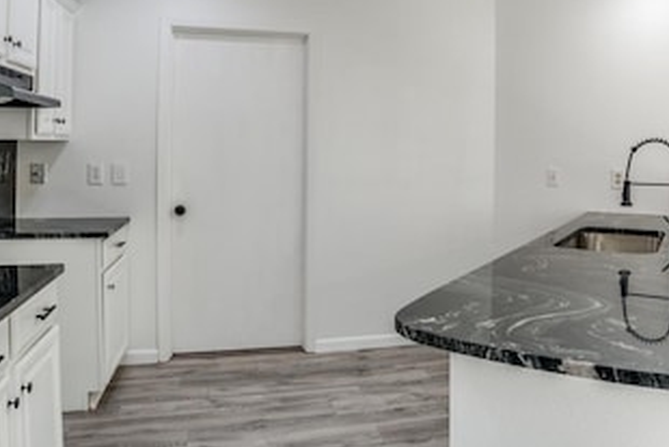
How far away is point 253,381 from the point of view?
348 centimetres

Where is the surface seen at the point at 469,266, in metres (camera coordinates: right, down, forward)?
(0.96, 0.28, 4.06)

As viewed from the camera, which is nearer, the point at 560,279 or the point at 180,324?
the point at 560,279

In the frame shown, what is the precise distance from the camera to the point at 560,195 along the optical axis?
148 inches

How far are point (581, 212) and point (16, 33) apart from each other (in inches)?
130

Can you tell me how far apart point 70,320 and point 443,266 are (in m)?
2.22

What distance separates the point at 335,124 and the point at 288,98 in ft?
1.16

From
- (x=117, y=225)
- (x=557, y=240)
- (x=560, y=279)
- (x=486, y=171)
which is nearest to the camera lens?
(x=560, y=279)

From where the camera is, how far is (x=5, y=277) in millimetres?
2096

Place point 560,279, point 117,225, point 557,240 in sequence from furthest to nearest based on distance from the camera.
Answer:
point 117,225
point 557,240
point 560,279

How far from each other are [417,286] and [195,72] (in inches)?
79.0

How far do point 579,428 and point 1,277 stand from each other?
1.84 m

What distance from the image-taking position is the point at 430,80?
381 centimetres

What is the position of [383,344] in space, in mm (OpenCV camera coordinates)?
(344, 771, 3976)

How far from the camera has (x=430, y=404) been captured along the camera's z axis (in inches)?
121

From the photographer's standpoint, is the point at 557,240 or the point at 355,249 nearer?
the point at 557,240

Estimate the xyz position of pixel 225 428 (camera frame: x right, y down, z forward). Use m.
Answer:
(-0.48, 0.92, 2.93)

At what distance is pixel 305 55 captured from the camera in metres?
3.73

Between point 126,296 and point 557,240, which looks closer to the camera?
point 557,240

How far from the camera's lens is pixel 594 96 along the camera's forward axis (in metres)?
3.56

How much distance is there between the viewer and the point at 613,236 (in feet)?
9.95

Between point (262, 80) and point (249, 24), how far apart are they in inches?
14.1

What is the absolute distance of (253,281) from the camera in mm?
3909
